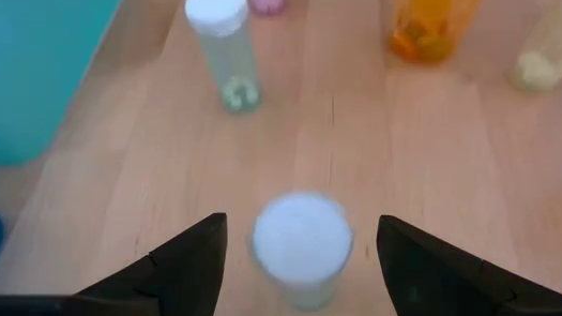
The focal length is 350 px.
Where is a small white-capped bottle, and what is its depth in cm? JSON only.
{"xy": [217, 10], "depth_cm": 14.5}
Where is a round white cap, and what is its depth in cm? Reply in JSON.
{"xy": [303, 234], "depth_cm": 9.3}
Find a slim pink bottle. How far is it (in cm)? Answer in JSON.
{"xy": [270, 8], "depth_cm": 22.8}
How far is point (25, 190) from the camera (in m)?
0.186
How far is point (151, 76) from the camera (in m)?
0.217
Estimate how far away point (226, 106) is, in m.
0.194
